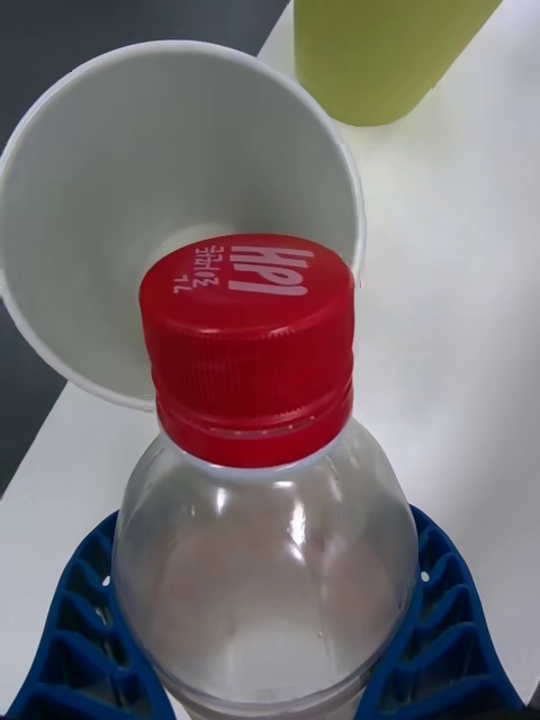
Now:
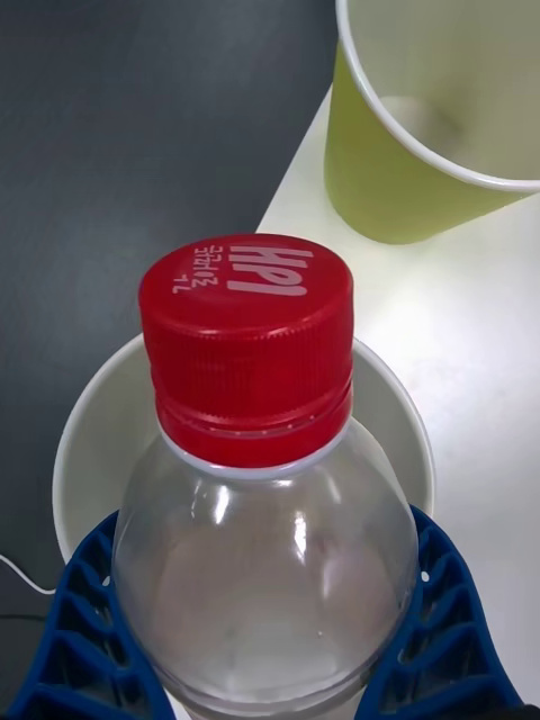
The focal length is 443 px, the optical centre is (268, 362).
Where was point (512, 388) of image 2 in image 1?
[470, 272]
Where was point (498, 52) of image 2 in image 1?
out of view
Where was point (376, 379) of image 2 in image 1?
[310, 128]
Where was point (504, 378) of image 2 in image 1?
[463, 262]
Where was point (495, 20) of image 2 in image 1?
out of view
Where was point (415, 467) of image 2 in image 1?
[345, 214]
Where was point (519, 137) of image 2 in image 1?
out of view
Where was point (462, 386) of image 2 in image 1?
[422, 267]
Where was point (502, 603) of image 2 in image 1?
[456, 487]
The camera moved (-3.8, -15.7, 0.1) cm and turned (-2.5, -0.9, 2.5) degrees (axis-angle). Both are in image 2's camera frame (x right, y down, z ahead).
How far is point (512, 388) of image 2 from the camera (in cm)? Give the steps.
Match in image 1: (470, 272)
Lens distortion: small
Corrected for the turn = (470, 272) rotated by (2.5, 0.9, -2.5) degrees = (476, 242)
Parallax in y = 242 - 388 = -146 px
Pixels from centre = 242 - 362 = -120 px
Depth = (focal length * move down - pixels from centre * move ahead) / parallax = (443 * (-15.7) - (-120) * 0.1) / (-146) = (-6955.1 - (-12)) / (-146) = -6943.1 / (-146) = 47.6 cm
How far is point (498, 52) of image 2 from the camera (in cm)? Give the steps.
Match in image 1: out of view, so can't triangulate
Depth: about 34.5 cm
